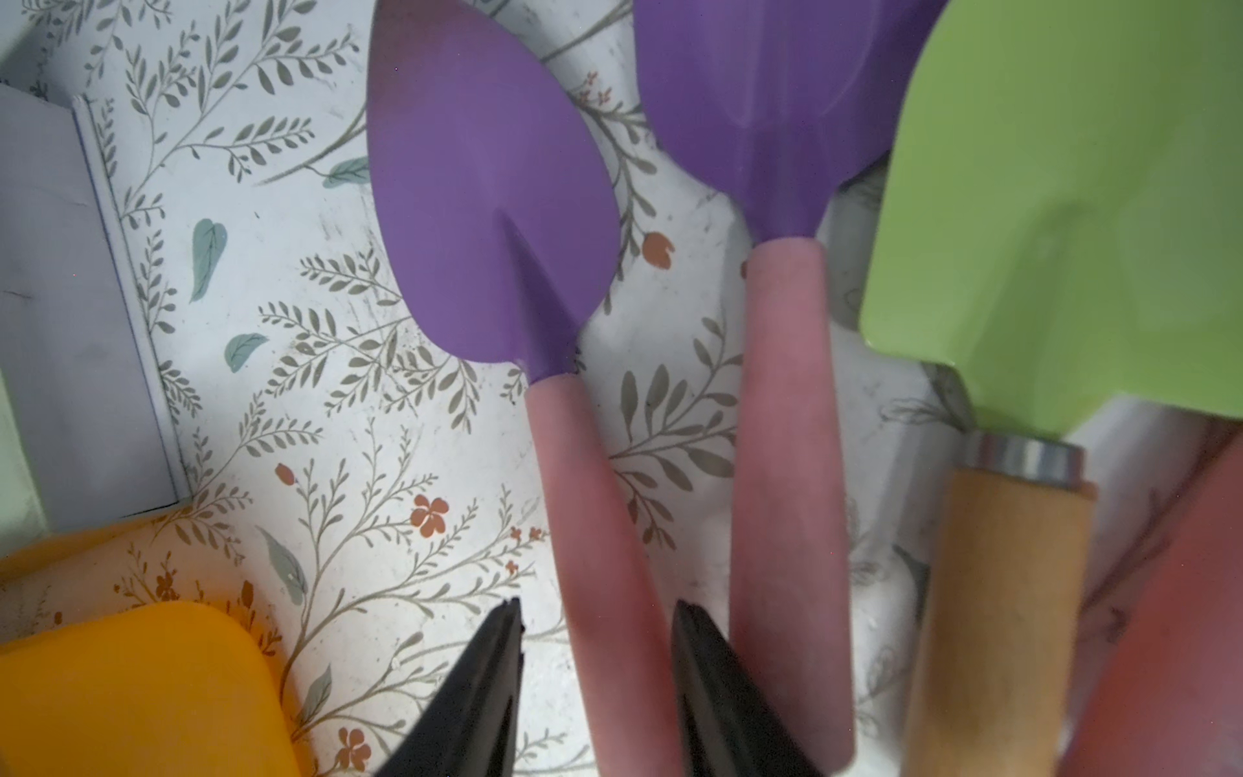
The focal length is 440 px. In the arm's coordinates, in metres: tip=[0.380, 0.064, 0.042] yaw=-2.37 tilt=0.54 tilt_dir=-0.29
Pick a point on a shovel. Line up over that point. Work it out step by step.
Shovel: at (1055, 276)
Where the gripper would land: (612, 617)
Offset right in the picture: about 0.090 m
Offset up in the picture: about 0.071 m
Picture right, in the arm's axes = (cos(yaw), sin(yaw)) = (cos(-2.37), sin(-2.37)) = (-0.717, -0.697)
Picture up, in the arm's axes = (-sin(yaw), cos(yaw)) = (0.697, -0.717)
Move = offset right * picture right + offset up * picture up = 0.090 * (-0.717, -0.697) + 0.071 * (0.697, -0.717) = (-0.015, -0.114) m
New position = tip + move = (0.380, 0.064) + (-0.015, -0.114) = (0.365, -0.050) m
Distance to move = sqrt((-0.015)^2 + (-0.114)^2) = 0.115 m
Lined up to begin with (within 0.02 m)? 0.115 >= 0.02, so no
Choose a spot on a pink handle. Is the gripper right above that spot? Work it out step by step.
Pink handle: at (792, 543)
Where the gripper would land: (612, 617)
Offset right in the picture: about 0.038 m
Offset up in the picture: about 0.020 m
Picture right, in the arm's axes = (cos(yaw), sin(yaw)) = (cos(-2.37), sin(-2.37)) = (-0.717, -0.697)
Picture up, in the arm's axes = (-sin(yaw), cos(yaw)) = (0.697, -0.717)
Move = offset right * picture right + offset up * picture up = 0.038 * (-0.717, -0.697) + 0.020 * (0.697, -0.717) = (-0.013, -0.041) m
New position = tip + move = (0.380, 0.064) + (-0.013, -0.041) = (0.367, 0.023) m
Distance to move = sqrt((-0.013)^2 + (-0.041)^2) = 0.043 m
Lined up (within 0.02 m)? 0.043 >= 0.02, so no
